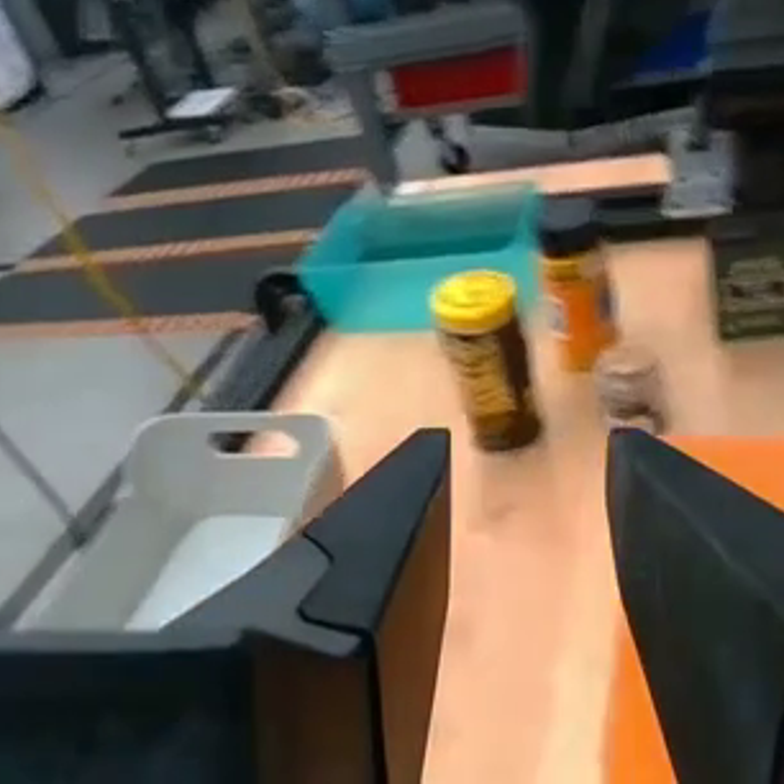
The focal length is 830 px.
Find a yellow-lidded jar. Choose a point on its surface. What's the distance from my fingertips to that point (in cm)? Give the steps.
Where the fingertips would meet: pixel (529, 476), depth ≈ 11.0 cm
Yellow-lidded jar: pixel (477, 295), depth ≈ 47.8 cm
Forward = object depth − fingertip depth = 47.8 − 11.0 = 36.8 cm
Right of the fingertips ≈ 0.4 cm
Down from the fingertips ≈ -3.9 cm
Distance = √(forward² + right² + down²) = √(36.8² + 0.4² + (-3.9)²) = 37.0 cm
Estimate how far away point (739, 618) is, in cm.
6.9
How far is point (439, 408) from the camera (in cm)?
58.1
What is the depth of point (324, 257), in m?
0.708
